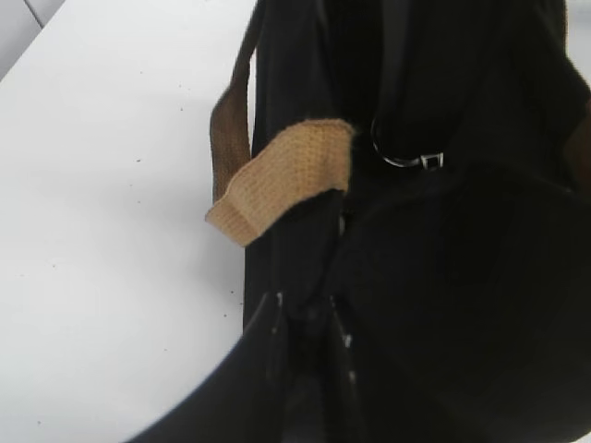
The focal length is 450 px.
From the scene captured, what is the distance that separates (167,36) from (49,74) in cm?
11.7

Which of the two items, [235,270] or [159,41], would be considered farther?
[159,41]

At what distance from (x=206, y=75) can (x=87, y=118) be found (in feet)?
0.365

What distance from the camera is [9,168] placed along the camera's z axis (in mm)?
382

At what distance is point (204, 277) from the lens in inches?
12.48

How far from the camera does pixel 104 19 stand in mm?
472

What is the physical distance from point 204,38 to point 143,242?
22.0 centimetres

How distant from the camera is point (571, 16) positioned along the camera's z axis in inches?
16.30

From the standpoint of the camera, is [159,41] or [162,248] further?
[159,41]

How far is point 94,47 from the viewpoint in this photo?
0.451 metres

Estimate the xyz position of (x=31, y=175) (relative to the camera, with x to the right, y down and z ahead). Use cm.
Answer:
(-21.6, -2.5, 37.6)

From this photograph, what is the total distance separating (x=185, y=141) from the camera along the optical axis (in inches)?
14.98

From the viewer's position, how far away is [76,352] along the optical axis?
0.978 feet

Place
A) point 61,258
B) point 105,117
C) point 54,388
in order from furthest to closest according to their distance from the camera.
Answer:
point 105,117 → point 61,258 → point 54,388

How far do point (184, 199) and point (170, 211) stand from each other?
0.014 meters

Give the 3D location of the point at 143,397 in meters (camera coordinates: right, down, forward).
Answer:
(-0.093, 0.117, 0.280)

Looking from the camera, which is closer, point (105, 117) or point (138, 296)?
point (138, 296)

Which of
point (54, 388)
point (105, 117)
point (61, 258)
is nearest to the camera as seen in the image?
point (54, 388)

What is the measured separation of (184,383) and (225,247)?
0.093m

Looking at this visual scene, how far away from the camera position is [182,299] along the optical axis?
0.310 metres

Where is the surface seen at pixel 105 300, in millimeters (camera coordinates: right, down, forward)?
(-131, 65, 315)

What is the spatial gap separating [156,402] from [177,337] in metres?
0.040

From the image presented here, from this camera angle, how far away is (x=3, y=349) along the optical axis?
0.303m
